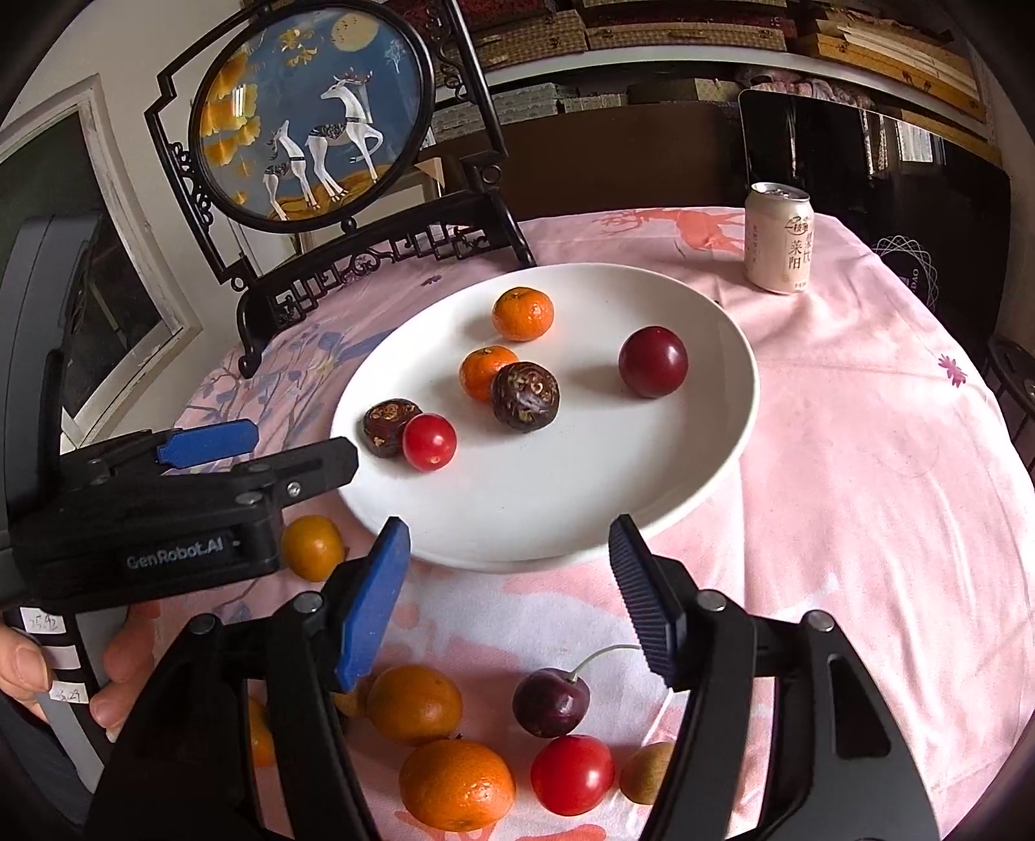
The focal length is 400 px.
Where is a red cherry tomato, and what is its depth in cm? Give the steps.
Pixel: (429, 436)
Opposite edges: (429, 413), (429, 471)
Span in pixels = 471 - 413 = 58 px
Real span ≈ 3.1 cm
Distance from the camera = focal length · real span / span in pixels = 400 · 3.1 / 58 = 21.4 cm
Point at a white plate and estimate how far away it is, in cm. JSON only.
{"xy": [519, 501], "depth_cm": 19.6}
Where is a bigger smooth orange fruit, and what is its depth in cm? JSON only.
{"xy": [414, 705], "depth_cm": 11.3}
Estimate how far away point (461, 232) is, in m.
0.434
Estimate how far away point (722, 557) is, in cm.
15.0
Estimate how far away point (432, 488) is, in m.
0.213
